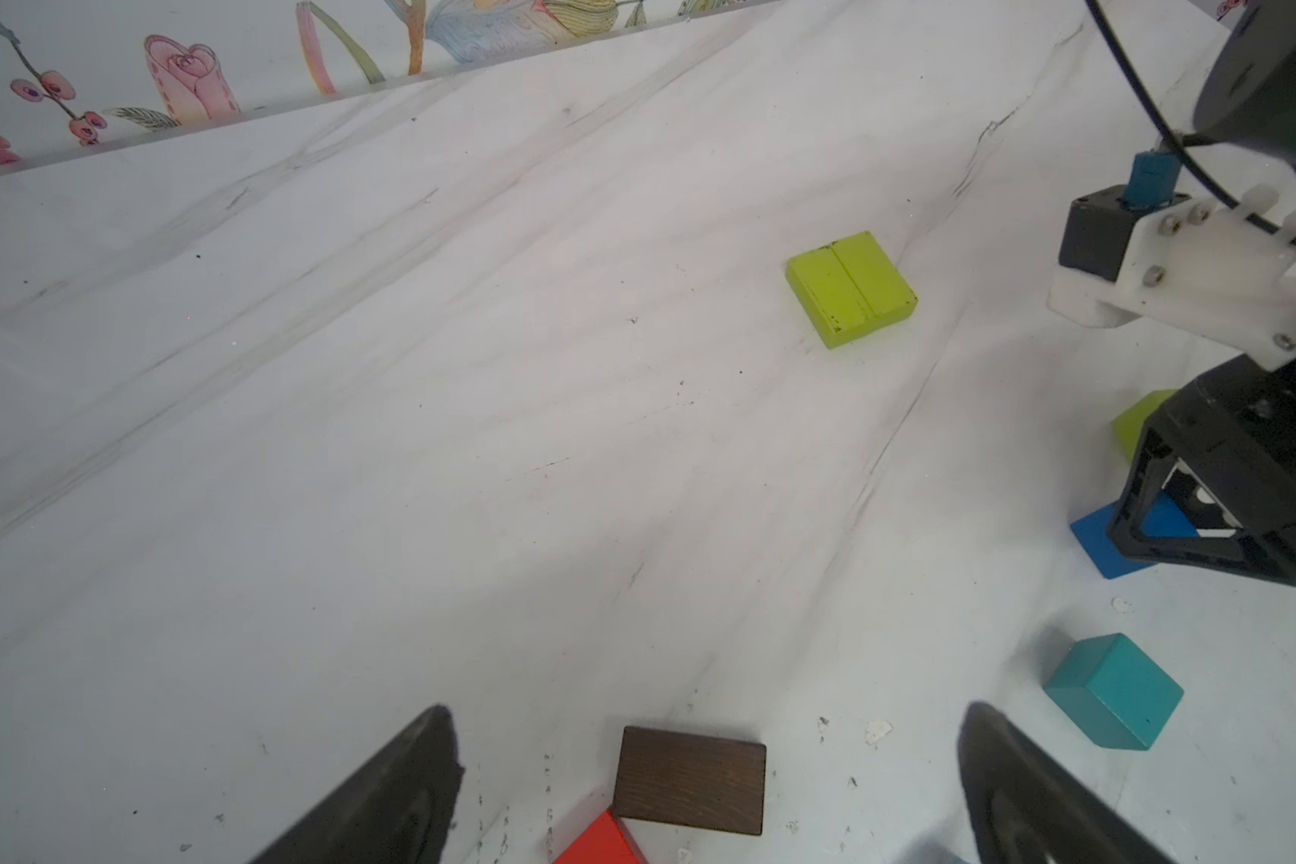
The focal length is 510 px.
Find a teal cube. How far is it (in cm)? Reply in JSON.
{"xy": [1110, 686], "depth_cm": 20.9}
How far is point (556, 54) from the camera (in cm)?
43.4
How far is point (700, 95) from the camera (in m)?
0.41
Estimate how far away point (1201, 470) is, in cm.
17.0
